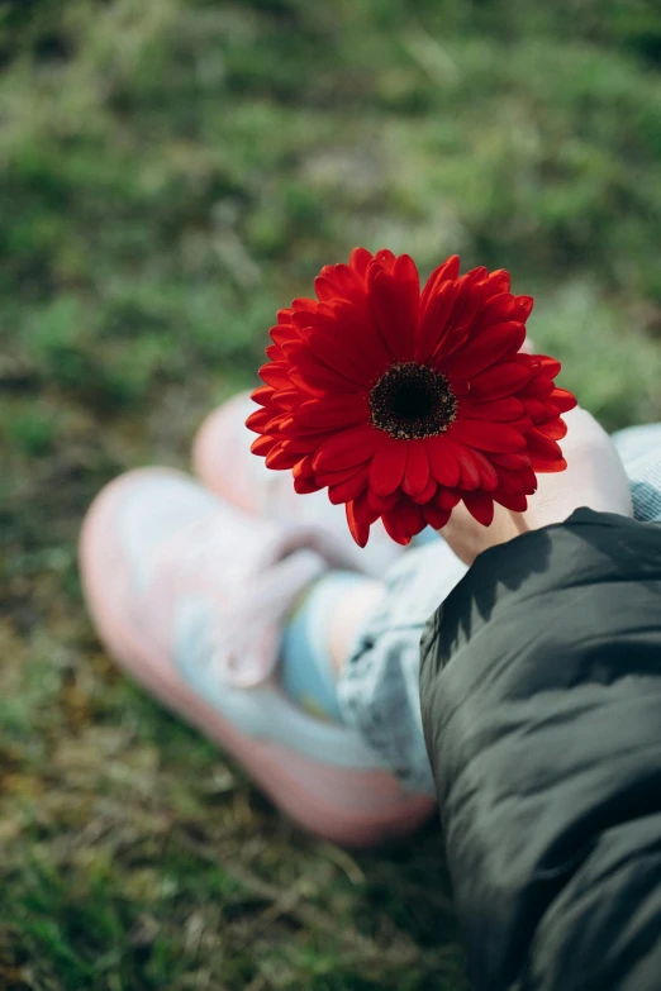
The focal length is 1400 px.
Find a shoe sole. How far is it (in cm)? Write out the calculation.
Location: (262, 761)
Endpoints: (80, 563), (380, 841)
Apparent size = √((380 − 80)² + (841 − 563)²) = 409 px
Real size ≈ 20.4 cm
Depth = focal length × real size / apparent size = 1400 × 20.4 / 409 = 69.8 cm
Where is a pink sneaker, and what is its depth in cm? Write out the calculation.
Location: (229, 641)
Endpoints: (113, 484), (376, 841)
Apparent size = √((376 − 113)² + (841 − 484)²) = 443 px
Real size ≈ 22.5 cm
Depth = focal length × real size / apparent size = 1400 × 22.5 / 443 = 71.1 cm
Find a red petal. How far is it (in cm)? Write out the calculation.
Location: (394, 311)
Endpoints: (377, 266), (409, 360)
Apparent size = √((409 − 377)² + (360 − 266)²) = 99 px
Real size ≈ 3.4 cm
Depth = focal length × real size / apparent size = 1400 × 3.4 / 99 = 48.1 cm
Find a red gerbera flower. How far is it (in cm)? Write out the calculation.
Location: (409, 395)
Endpoints: (265, 365), (566, 428)
Apparent size = √((566 − 265)² + (428 − 365)²) = 308 px
Real size ≈ 10.6 cm
Depth = focal length × real size / apparent size = 1400 × 10.6 / 308 = 48.2 cm
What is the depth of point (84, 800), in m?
0.714
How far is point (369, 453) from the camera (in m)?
0.480
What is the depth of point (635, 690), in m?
0.446
